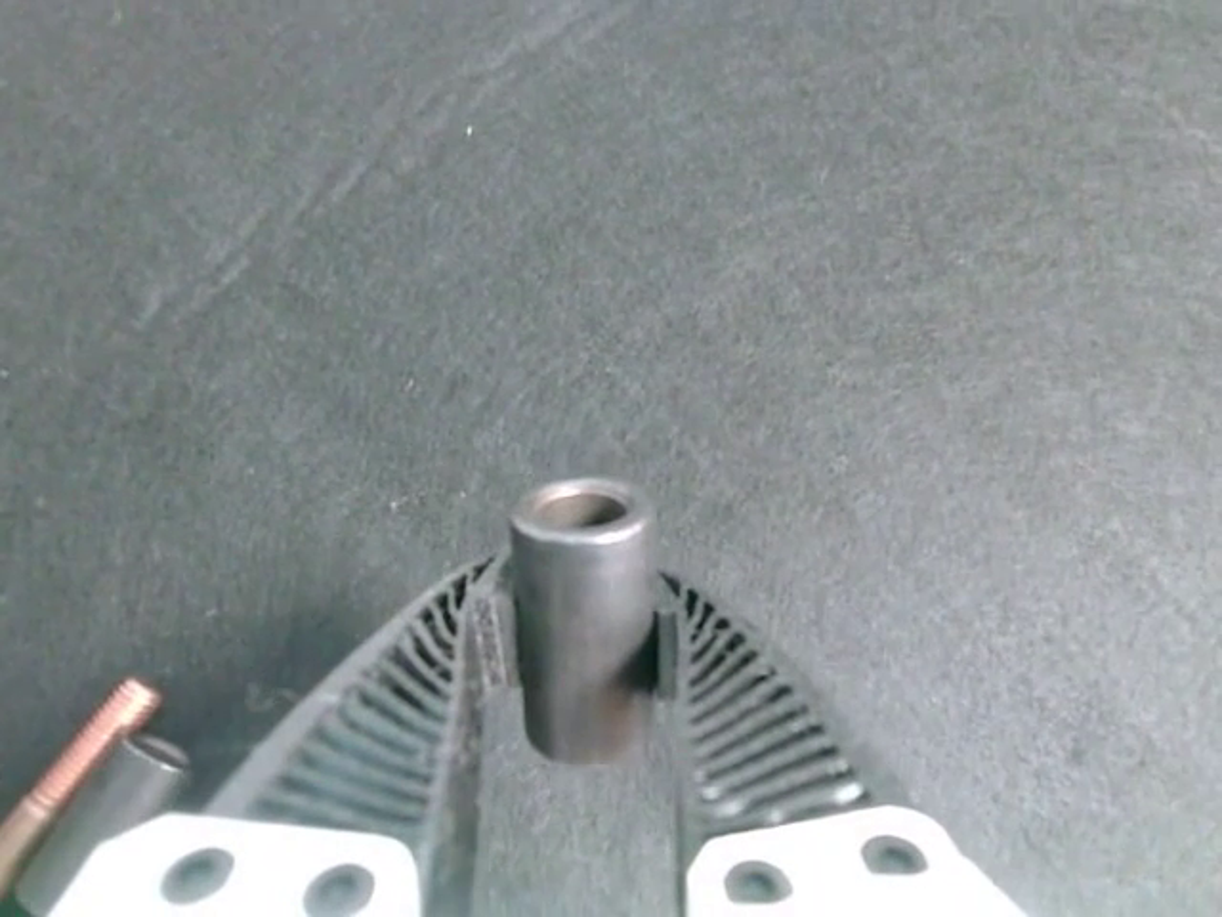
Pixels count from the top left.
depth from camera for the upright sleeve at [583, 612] 116 millimeters
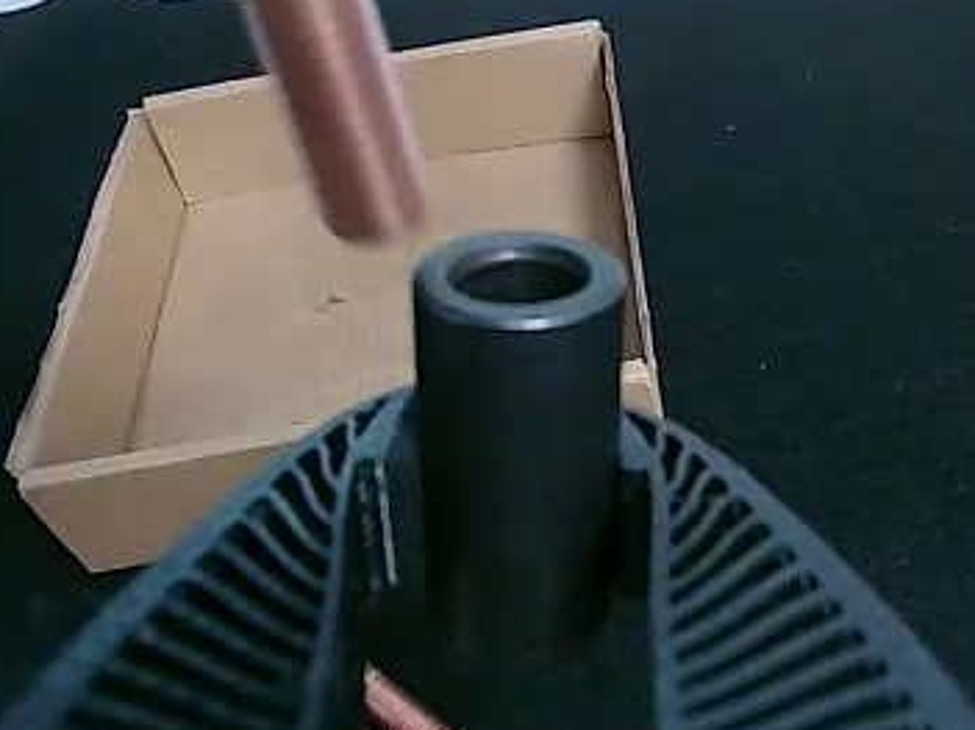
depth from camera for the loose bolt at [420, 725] 277 millimeters
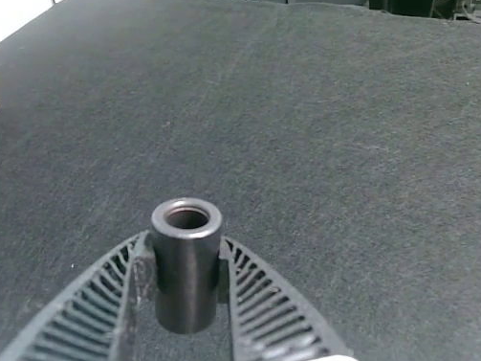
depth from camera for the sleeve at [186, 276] 122 millimeters
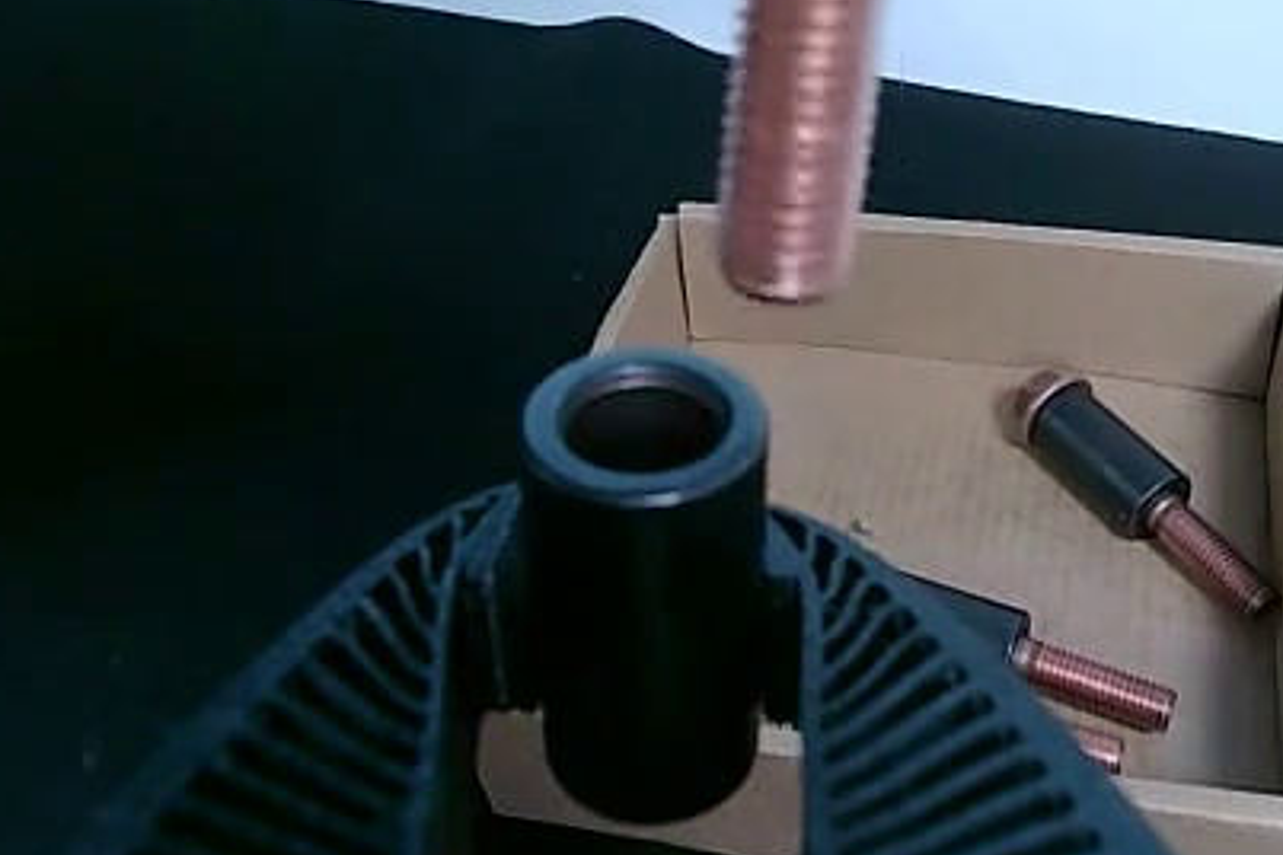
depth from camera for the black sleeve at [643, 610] 115 millimeters
